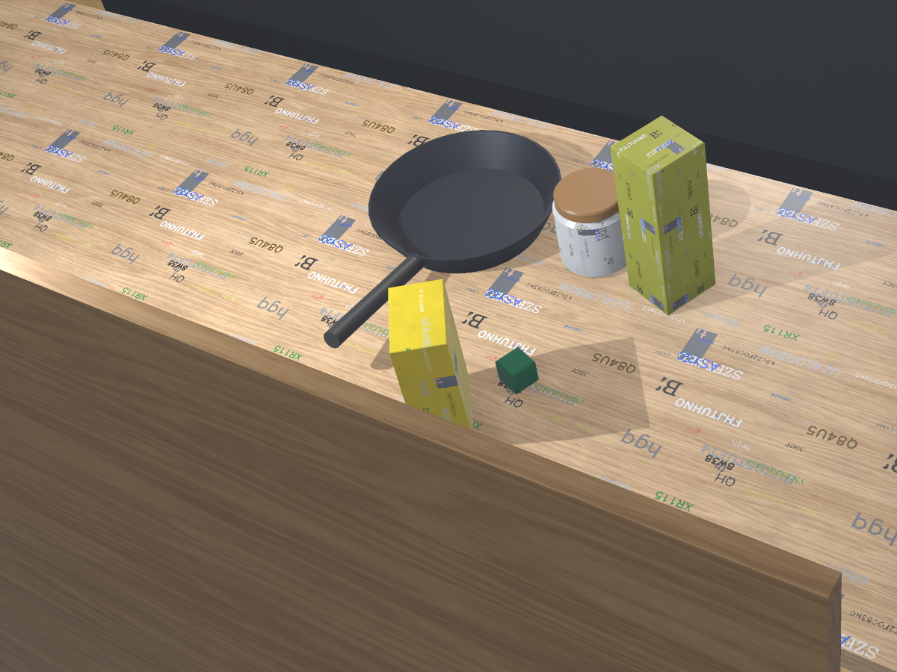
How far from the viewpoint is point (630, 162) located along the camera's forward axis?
4.962ft

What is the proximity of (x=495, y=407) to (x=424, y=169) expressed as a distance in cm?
40.9

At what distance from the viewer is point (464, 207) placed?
5.977ft

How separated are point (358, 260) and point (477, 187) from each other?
18.2cm

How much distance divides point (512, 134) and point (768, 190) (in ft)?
1.072

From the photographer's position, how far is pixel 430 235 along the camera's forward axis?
5.898 feet

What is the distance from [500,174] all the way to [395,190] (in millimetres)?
135

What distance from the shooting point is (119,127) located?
209.2cm

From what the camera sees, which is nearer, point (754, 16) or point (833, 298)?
point (833, 298)

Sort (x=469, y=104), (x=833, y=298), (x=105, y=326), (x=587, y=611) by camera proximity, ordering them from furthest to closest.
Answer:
(x=469, y=104) → (x=833, y=298) → (x=105, y=326) → (x=587, y=611)

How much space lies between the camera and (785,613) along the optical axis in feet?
2.832

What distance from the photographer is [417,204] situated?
1.843 metres

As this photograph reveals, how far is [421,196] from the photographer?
72.93 inches

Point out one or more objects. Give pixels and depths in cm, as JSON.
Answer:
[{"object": "pan", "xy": [456, 210], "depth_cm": 182.2}, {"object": "jar", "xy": [589, 222], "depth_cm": 163.5}]

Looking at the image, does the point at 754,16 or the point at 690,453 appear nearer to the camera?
the point at 690,453

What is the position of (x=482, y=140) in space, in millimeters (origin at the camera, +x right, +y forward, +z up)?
(43, 1858, 250)

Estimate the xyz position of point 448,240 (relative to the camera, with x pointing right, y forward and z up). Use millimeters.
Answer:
(0, 1785, 117)

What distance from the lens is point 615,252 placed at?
1.669 metres
